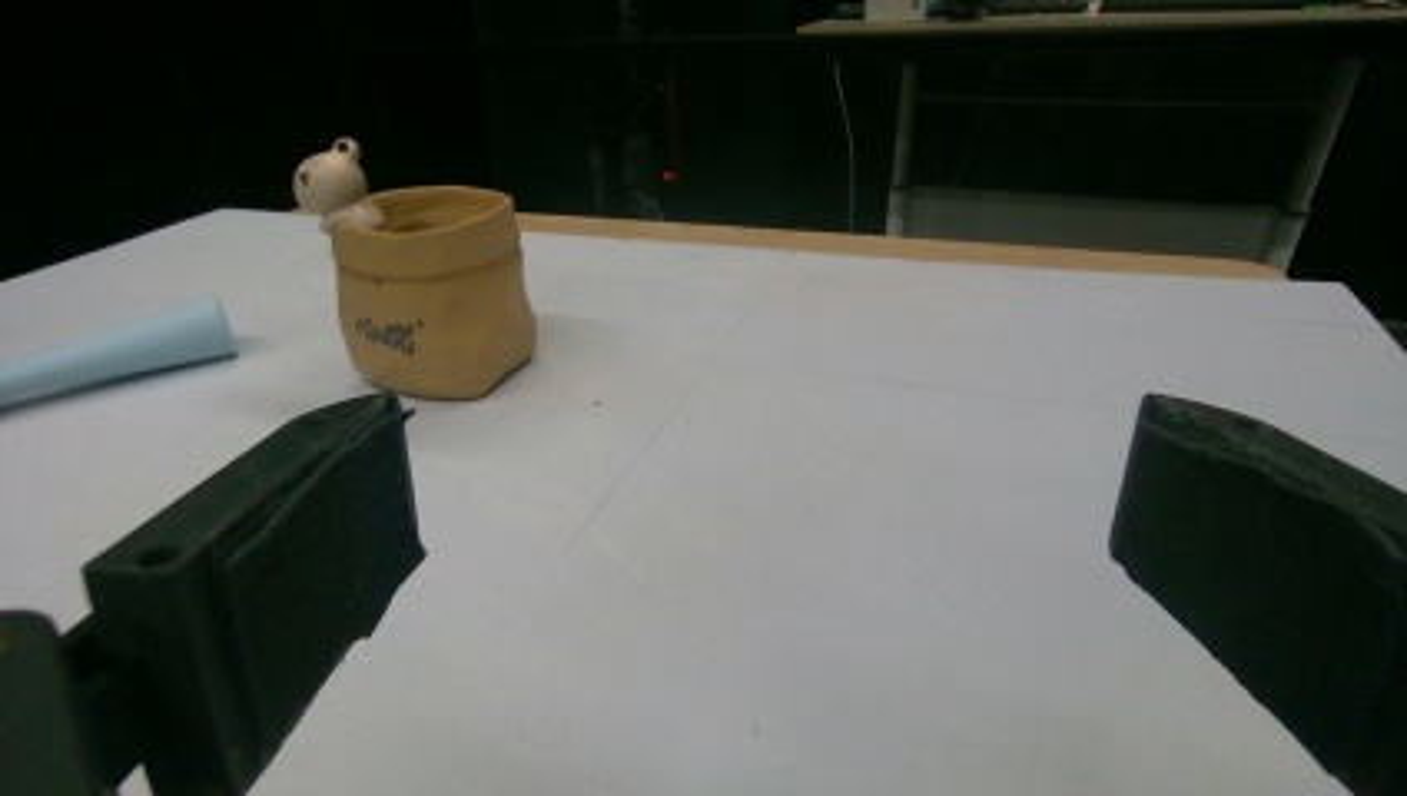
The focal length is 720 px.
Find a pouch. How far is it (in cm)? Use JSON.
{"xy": [429, 290], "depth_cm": 28.9}
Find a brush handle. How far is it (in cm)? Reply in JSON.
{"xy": [117, 353], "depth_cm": 33.9}
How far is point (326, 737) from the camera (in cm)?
17.6
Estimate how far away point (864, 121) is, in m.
1.598
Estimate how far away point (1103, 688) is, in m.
0.177
